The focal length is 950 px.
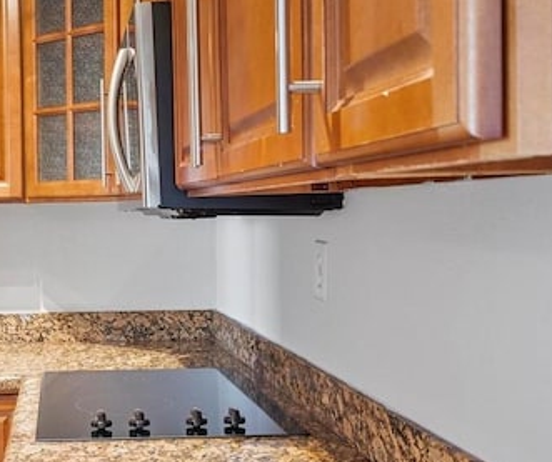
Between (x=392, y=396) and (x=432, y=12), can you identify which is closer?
(x=432, y=12)

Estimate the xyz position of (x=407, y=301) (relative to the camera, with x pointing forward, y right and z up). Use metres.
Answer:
(1.47, 0.20, -0.11)

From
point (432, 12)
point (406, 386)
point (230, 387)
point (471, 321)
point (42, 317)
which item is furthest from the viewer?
point (42, 317)

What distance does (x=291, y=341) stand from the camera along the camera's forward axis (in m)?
2.21

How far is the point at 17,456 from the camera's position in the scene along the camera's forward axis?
1661mm

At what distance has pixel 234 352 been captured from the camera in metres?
2.87

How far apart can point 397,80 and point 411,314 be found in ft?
2.83

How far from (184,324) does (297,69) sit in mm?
2583

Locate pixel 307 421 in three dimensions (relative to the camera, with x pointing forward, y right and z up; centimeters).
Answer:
(189, 6, -37)

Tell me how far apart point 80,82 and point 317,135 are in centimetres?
225

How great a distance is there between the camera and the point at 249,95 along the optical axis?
112 centimetres

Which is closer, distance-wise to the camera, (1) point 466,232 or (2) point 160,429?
(1) point 466,232

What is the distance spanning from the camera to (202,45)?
1.40 m

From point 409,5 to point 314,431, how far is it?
130 cm

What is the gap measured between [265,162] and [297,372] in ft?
3.63

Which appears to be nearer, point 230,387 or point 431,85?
point 431,85

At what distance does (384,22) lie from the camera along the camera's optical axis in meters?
0.64

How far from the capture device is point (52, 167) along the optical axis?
9.84ft

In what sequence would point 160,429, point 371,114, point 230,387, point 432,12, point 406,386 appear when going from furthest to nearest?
point 230,387 > point 160,429 > point 406,386 > point 371,114 > point 432,12

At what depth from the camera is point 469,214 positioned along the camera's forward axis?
123 centimetres

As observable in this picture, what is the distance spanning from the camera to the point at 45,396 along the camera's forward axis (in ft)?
7.40

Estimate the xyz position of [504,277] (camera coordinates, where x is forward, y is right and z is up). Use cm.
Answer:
(113, 27, -5)

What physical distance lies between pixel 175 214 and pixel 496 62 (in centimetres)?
178
